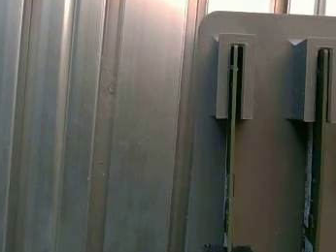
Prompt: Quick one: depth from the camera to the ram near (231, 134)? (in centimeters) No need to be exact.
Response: 15

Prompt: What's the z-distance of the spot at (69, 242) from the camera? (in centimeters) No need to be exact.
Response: 20

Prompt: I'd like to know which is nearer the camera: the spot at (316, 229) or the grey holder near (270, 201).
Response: spot at (316, 229)

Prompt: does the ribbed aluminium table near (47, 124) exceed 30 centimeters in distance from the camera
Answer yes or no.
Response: no

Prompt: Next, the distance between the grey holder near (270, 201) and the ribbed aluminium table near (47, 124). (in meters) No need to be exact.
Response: 0.11

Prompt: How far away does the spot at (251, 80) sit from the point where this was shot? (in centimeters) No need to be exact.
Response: 16

